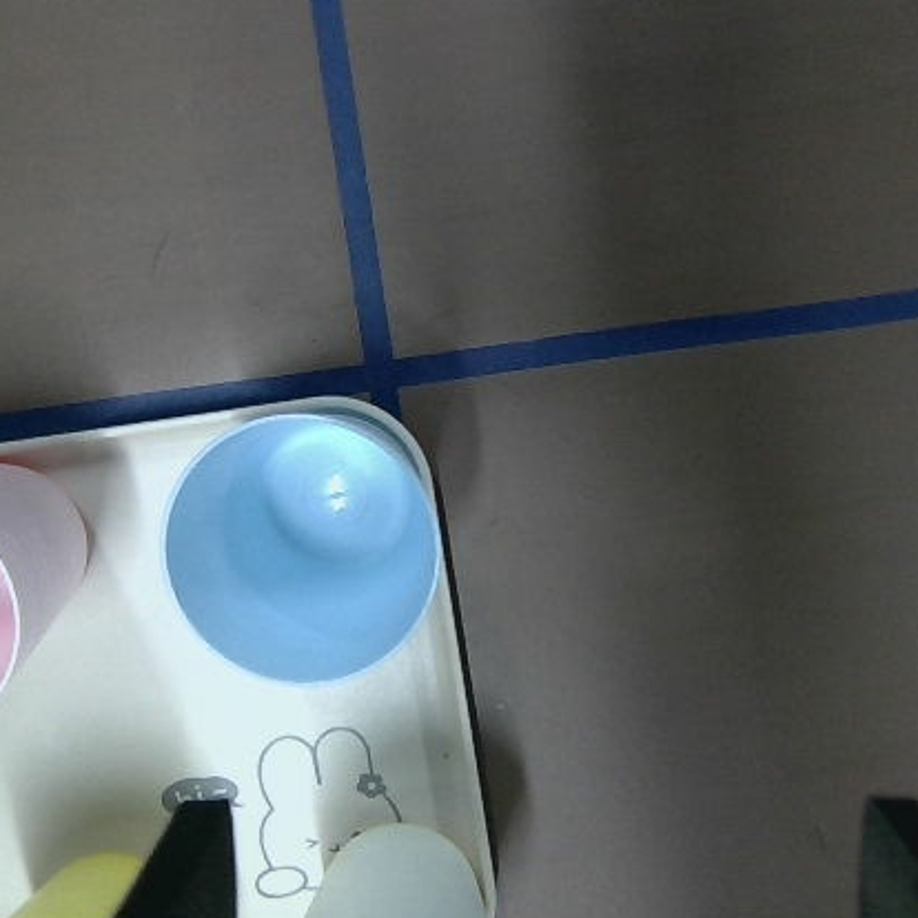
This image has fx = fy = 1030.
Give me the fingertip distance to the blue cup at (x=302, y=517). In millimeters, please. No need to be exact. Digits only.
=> 219
